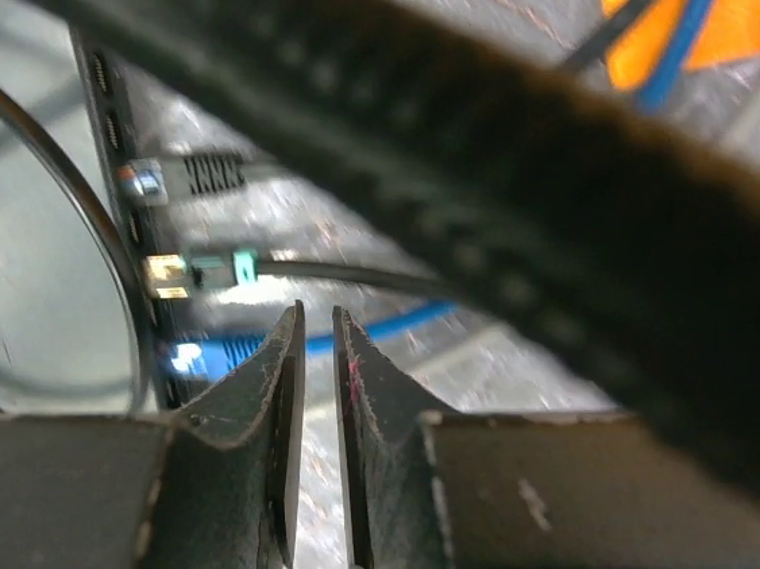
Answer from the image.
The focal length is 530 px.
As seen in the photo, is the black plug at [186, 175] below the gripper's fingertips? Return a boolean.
false

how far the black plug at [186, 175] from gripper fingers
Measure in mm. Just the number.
57

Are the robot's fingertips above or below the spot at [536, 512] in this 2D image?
above

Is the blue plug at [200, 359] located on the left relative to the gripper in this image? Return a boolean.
true

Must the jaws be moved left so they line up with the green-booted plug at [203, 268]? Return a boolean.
true

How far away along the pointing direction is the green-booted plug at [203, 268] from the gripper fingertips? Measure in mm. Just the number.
19

